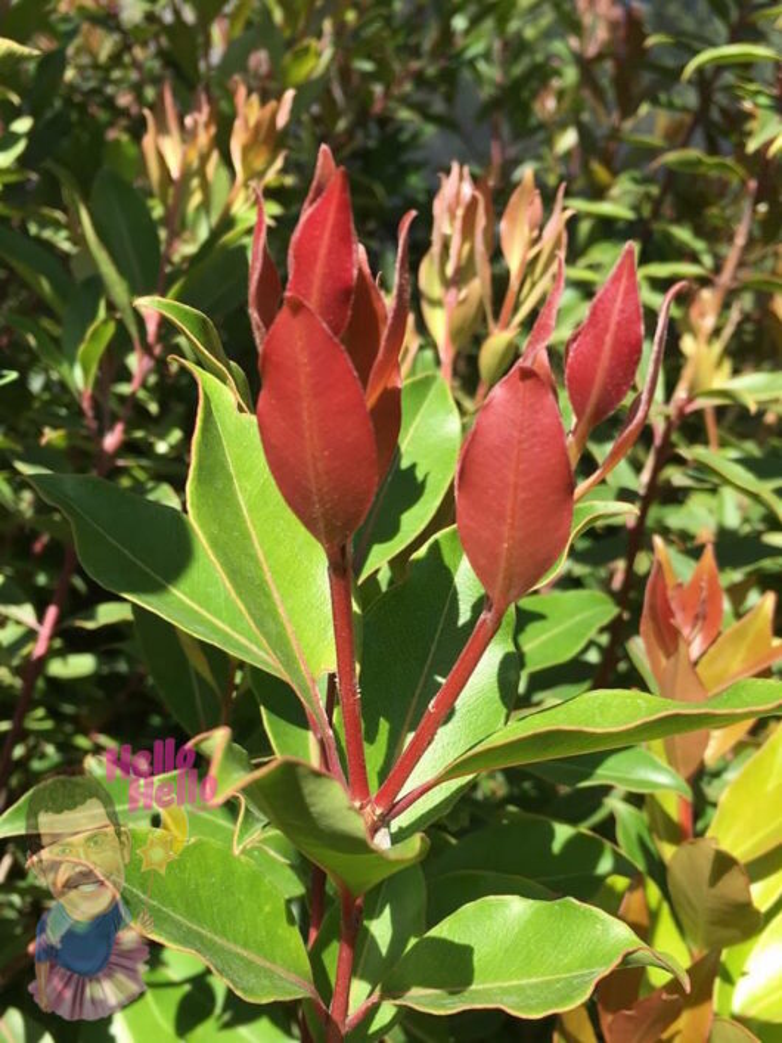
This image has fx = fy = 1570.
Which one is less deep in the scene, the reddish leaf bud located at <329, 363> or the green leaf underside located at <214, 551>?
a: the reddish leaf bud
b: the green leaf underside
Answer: a
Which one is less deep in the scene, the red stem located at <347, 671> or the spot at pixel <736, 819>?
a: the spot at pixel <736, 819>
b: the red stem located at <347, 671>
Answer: b
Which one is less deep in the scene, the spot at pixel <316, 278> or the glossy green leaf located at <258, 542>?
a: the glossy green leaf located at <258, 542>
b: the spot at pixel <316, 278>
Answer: b
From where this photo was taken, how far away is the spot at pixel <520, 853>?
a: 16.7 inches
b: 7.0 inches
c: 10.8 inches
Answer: a
